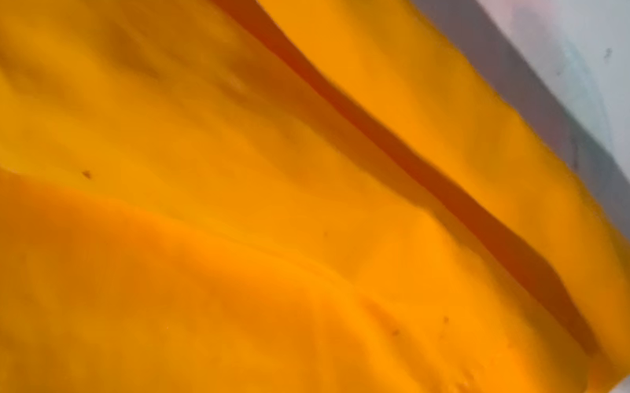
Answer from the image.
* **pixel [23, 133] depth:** 0.157 meters.
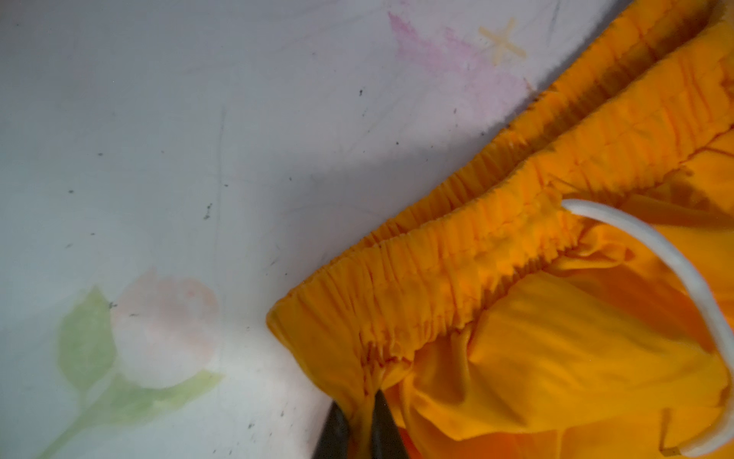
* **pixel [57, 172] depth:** 0.090 meters.
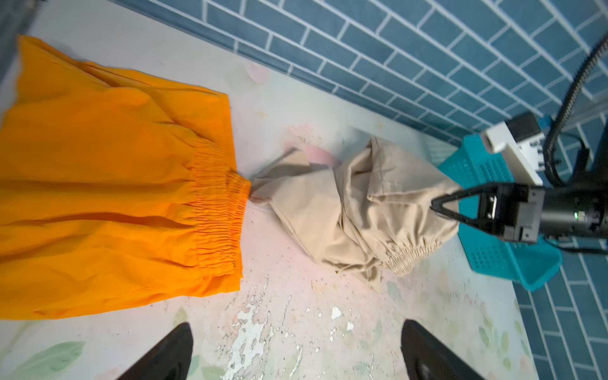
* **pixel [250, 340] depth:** 0.311 meters.
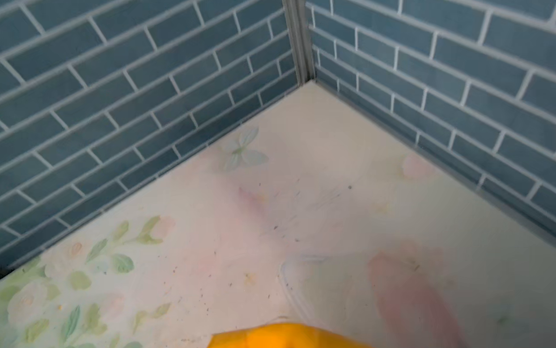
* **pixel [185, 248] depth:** 0.491 meters.
